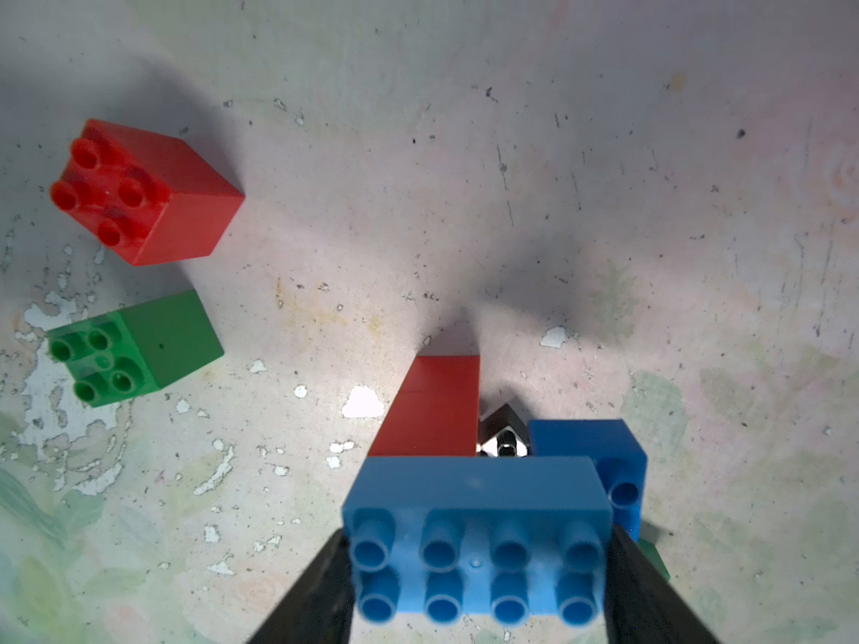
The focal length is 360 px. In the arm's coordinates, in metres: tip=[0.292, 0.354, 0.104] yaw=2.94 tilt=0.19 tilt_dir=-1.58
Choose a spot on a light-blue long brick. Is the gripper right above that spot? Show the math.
Light-blue long brick: at (472, 503)
Going straight down, the gripper lands at: (472, 540)
Error right in the picture: about 0.001 m
Error up in the picture: about 0.022 m
Picture right, in the arm's axes = (cos(yaw), sin(yaw)) = (cos(2.94), sin(2.94)) = (-0.980, 0.200)
Picture up, in the arm's axes = (-sin(yaw), cos(yaw)) = (-0.200, -0.980)
Move = error right * picture right + error up * picture up = 0.001 * (-0.980, 0.200) + 0.022 * (-0.200, -0.980) = (-0.005, -0.021) m
New position = tip + move = (0.292, 0.354) + (-0.005, -0.021) = (0.287, 0.333) m
Length of the move = sqrt((-0.005)^2 + (-0.021)^2) = 0.022 m
Lined up (within 0.02 m)? 0.022 >= 0.02, so no
